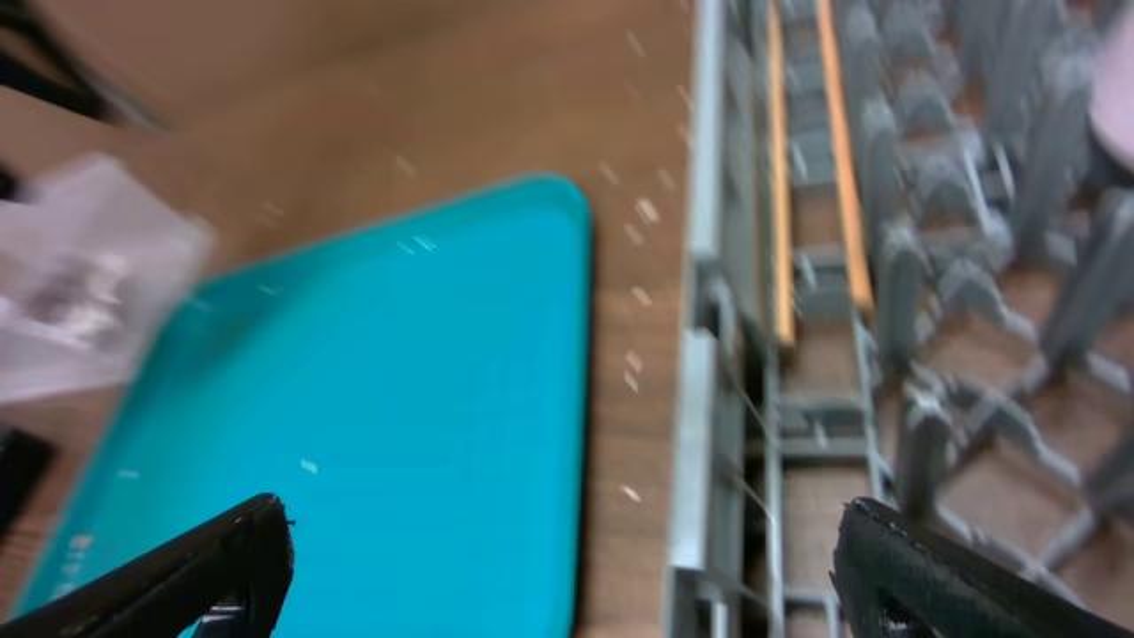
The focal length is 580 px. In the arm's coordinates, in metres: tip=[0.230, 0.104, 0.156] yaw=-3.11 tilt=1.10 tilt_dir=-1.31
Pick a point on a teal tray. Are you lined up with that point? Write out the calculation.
Teal tray: pixel (360, 387)
Going straight down, the gripper lands at: (660, 590)
Offset right in the image: about -0.212 m
Offset up in the image: about 0.150 m
Image right, in the arm's axes = (cos(yaw), sin(yaw)) = (cos(-3.11), sin(-3.11)) = (-1.000, -0.032)
Image up, in the arm's axes = (-sin(yaw), cos(yaw)) = (0.032, -1.000)
Move = offset right * image right + offset up * image up = -0.212 * (-1.000, -0.032) + 0.150 * (0.032, -1.000) = (0.217, -0.143) m
Target = tip + move = (0.230, 0.104) + (0.217, -0.143) = (0.447, -0.039) m
Distance to move = sqrt(0.217^2 + (-0.143)^2) = 0.260 m
Lined up (within 0.02 m)? 0.260 >= 0.02, so no
